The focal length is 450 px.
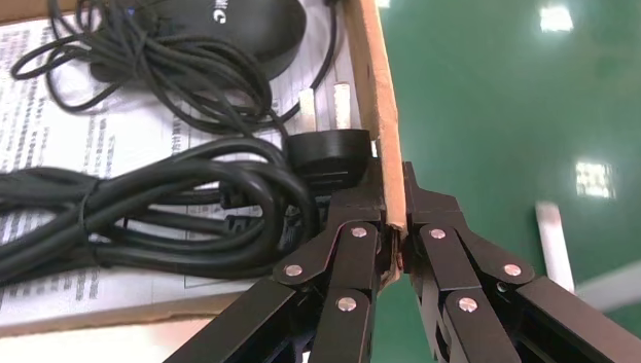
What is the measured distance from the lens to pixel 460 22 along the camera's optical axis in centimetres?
119.0

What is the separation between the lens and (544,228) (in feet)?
3.20

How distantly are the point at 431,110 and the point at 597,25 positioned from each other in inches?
24.16

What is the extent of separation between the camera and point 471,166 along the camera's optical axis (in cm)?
104.1

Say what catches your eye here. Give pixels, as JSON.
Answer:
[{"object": "cable", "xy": [103, 216]}]

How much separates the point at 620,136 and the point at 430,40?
1.832 feet

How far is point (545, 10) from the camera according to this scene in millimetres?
1223

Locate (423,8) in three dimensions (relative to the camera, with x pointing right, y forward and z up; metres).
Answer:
(0.284, 1.197, 0.476)

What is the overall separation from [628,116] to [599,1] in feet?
1.29

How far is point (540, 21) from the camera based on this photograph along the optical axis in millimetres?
1208

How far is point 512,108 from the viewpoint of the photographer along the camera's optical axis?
110.2 centimetres

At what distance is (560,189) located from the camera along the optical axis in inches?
40.56

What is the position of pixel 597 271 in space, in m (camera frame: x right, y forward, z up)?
(0.628, 0.961, -0.207)

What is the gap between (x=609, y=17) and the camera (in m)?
1.23

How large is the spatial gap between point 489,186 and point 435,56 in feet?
1.23
